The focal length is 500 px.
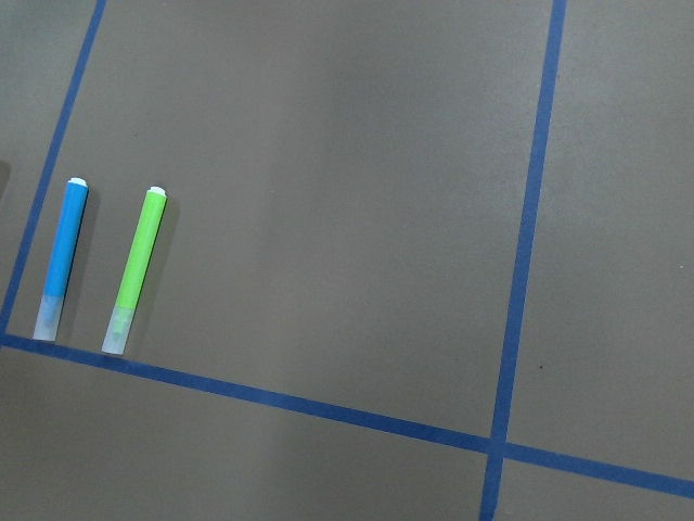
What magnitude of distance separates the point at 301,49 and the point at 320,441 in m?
0.311

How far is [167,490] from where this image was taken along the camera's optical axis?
1.176 feet

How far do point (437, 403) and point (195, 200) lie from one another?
0.243m

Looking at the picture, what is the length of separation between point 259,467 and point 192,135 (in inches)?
10.50

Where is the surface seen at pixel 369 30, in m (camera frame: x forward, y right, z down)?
(0.412, 0.018, -0.187)

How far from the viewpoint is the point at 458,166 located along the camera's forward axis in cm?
37.5

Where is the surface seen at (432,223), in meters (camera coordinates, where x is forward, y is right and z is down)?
(0.369, 0.063, -0.026)

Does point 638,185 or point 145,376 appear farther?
point 145,376

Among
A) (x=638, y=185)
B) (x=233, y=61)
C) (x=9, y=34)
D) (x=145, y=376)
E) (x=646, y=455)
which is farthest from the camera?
(x=9, y=34)

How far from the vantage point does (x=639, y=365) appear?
1.071ft

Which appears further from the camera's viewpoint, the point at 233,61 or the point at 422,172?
the point at 233,61

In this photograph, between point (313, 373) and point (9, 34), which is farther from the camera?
point (9, 34)

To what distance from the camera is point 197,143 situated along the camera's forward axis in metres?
0.415

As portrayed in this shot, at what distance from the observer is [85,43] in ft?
1.497

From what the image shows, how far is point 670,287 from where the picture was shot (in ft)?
1.094

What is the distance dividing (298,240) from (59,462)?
246 mm

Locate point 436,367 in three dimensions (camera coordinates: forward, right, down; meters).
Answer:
(0.347, 0.062, 0.075)

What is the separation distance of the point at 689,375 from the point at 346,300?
0.753ft

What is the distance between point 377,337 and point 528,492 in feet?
0.454

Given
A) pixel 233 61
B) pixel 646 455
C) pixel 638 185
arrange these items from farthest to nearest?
pixel 233 61, pixel 638 185, pixel 646 455

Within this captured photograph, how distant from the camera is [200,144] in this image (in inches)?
16.31

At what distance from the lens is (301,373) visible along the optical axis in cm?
36.1

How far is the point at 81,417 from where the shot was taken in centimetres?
38.0
